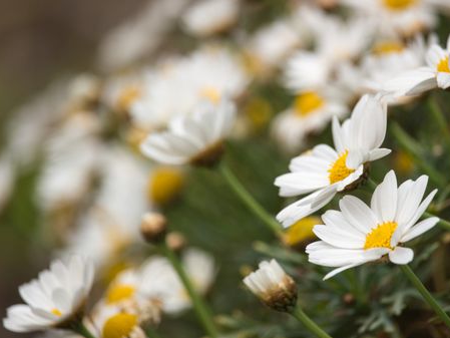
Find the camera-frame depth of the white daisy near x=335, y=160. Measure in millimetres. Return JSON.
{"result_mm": 298}

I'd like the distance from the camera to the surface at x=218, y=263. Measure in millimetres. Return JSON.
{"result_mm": 475}

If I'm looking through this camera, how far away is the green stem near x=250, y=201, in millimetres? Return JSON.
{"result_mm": 350}

